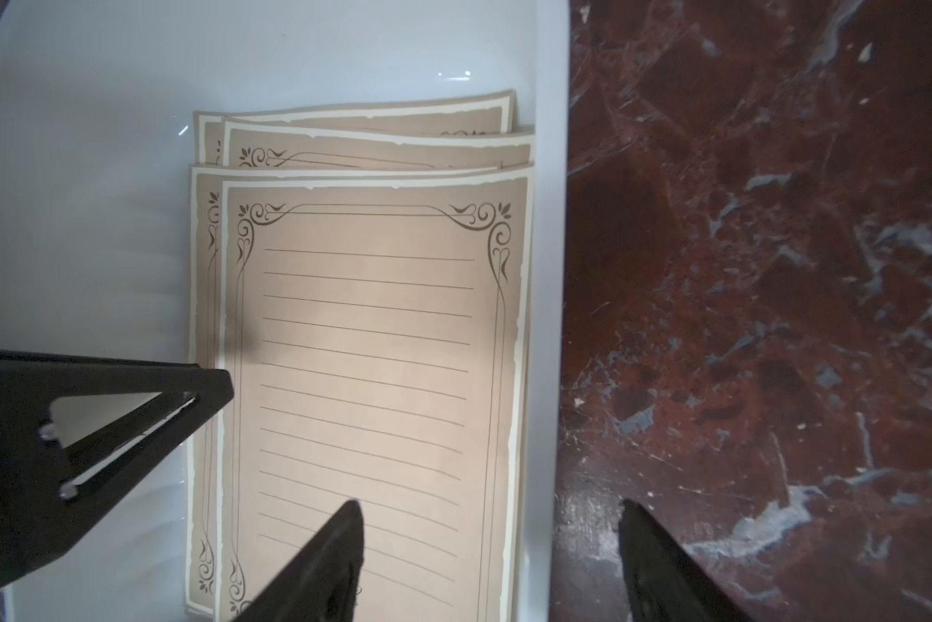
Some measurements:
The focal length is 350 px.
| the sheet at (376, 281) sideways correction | 5.8 cm left |
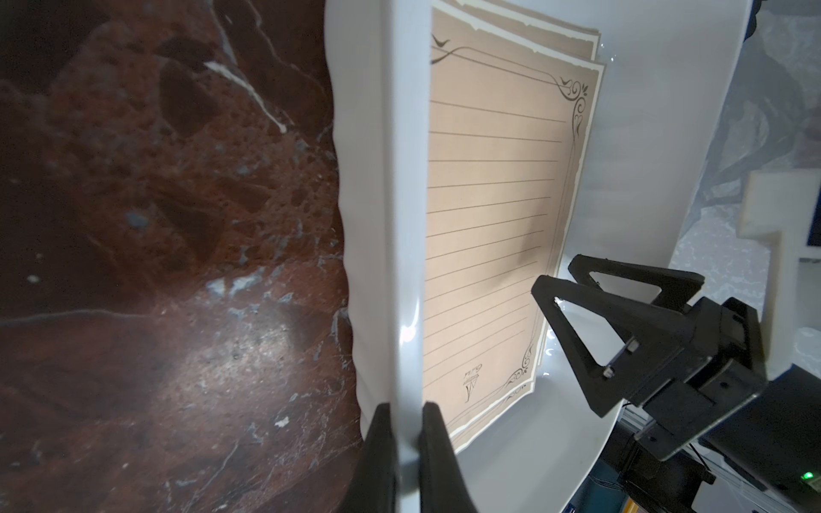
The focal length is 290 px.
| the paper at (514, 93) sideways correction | 5.8 cm right |
